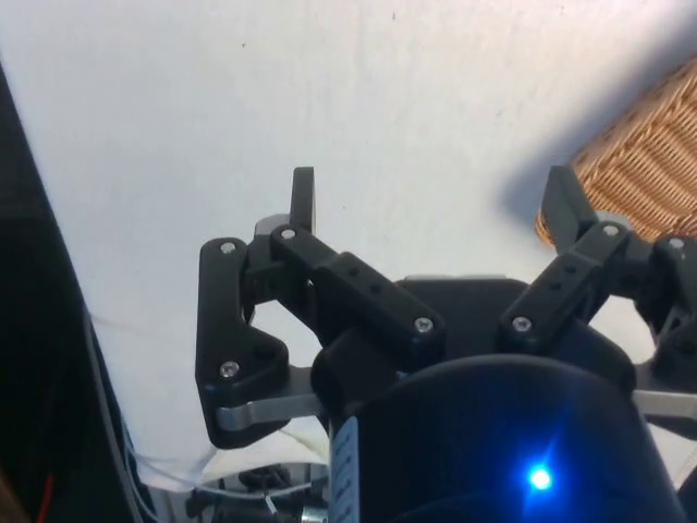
How far does the surface at 69,490 lie from the point of view of this shot? I need it in centimeters. -> It's 106.6 centimetres away.
I'm trying to tell which is farther from the camera, the surface at 134,131 or the surface at 86,495. -> The surface at 86,495 sits farther back.
How much is the distance from the surface at 61,124 to the surface at 134,131? I need it in centimeters. -> I'd say 5.6 centimetres.
distance camera the surface at 61,124
I need it in centimeters. -> Around 53.3 centimetres.
